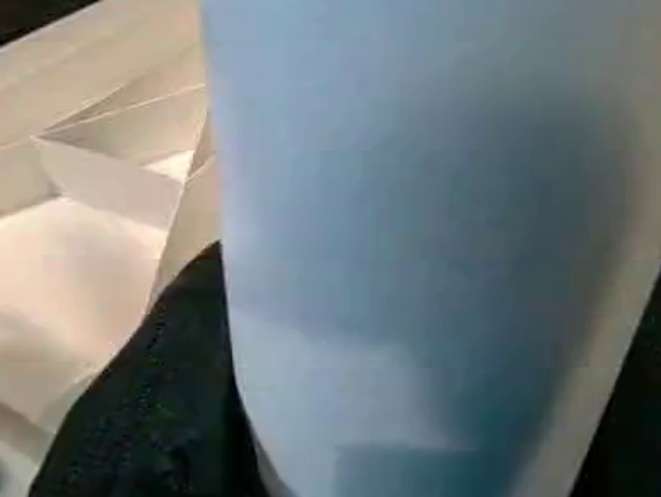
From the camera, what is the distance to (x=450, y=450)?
0.064 m

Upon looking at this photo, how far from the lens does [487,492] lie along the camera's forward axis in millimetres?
68

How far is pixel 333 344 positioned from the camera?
0.199 ft

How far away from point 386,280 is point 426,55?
0.061 feet

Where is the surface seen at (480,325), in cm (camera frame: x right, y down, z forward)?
(1.2, 0.6, 5.6)

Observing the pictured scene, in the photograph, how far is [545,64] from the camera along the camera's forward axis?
0.146 feet

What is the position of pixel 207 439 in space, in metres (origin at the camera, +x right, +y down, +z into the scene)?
(-0.012, 0.019, 0.068)

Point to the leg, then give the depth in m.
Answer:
[479, 135], 0.047 m

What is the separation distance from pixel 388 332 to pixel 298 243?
0.035 feet

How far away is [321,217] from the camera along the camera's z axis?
0.180ft

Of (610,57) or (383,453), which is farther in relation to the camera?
(383,453)

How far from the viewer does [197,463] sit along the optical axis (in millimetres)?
67

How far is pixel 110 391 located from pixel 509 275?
4.1 cm

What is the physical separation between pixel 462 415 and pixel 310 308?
0.017m

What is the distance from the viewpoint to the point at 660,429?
65mm

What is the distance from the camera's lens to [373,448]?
0.065m
